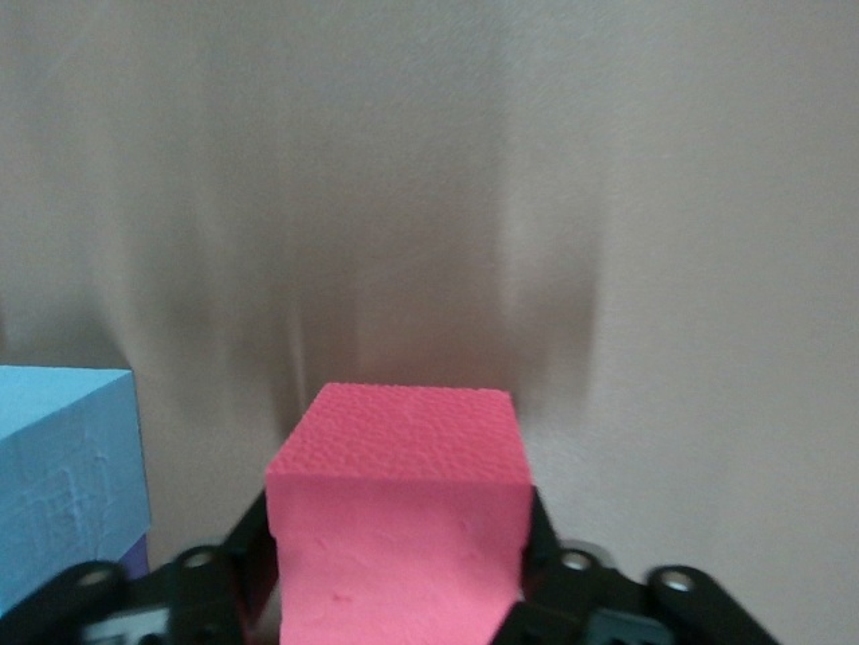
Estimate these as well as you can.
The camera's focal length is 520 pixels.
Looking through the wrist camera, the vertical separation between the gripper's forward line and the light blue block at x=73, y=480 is 21 mm up.
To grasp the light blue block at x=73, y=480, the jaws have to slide left.
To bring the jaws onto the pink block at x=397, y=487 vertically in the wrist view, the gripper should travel 30 mm up.
